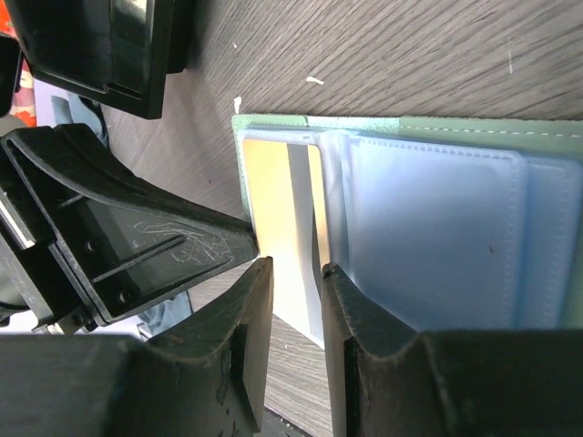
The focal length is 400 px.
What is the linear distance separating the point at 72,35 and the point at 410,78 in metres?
0.178

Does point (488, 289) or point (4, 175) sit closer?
point (488, 289)

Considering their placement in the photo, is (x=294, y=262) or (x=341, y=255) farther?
(x=294, y=262)

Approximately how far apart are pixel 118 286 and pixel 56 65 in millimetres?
122

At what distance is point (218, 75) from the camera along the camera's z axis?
206mm

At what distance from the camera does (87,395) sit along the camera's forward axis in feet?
0.103

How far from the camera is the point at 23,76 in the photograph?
0.363 metres

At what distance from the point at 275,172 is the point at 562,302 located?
10.4cm

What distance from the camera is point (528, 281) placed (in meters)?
0.087

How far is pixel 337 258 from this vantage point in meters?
0.139

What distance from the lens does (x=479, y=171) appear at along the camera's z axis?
8.8cm

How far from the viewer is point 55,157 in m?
0.184

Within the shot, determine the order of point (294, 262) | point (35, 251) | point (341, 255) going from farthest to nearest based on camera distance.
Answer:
point (35, 251)
point (294, 262)
point (341, 255)

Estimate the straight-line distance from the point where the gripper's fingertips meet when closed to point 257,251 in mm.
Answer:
48

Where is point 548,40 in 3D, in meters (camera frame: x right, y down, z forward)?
(0.052, -0.036, 0.078)

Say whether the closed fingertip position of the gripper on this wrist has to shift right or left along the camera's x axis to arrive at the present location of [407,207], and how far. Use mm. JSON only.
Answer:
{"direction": "right", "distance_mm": 30}

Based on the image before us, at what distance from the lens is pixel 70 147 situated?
0.200m

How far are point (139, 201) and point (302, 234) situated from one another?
0.086m

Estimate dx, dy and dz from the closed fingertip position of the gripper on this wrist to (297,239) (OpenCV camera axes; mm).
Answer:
(1, -11, 8)

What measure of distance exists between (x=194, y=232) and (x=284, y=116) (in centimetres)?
7.1

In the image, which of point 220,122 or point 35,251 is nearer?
point 35,251

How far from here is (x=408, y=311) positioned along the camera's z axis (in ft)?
0.385

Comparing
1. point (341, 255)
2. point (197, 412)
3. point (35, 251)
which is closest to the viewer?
point (197, 412)

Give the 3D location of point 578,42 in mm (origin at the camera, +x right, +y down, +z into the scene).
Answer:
(56, -34, 74)

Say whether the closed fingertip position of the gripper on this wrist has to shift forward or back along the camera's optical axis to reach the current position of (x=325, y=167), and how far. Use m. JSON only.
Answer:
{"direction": "back", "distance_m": 0.019}

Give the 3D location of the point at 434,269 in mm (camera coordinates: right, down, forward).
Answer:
(39, 14, 105)

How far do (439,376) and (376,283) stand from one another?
95 millimetres
